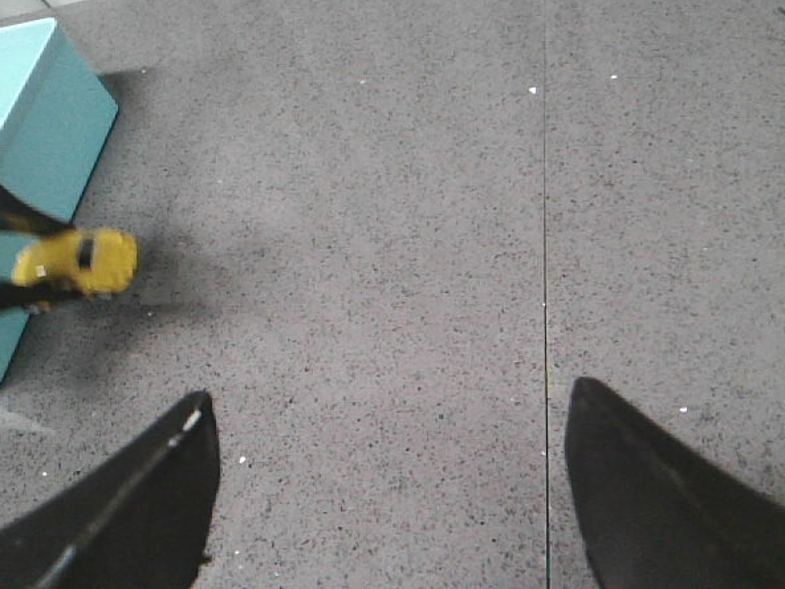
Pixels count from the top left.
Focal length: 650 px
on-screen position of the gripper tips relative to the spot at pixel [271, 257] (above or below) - Below.
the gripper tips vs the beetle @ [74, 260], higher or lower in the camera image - Lower.
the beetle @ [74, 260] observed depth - 0.447 metres.
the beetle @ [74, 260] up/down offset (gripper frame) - Down 0.089 metres.
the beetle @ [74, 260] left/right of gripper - Left.
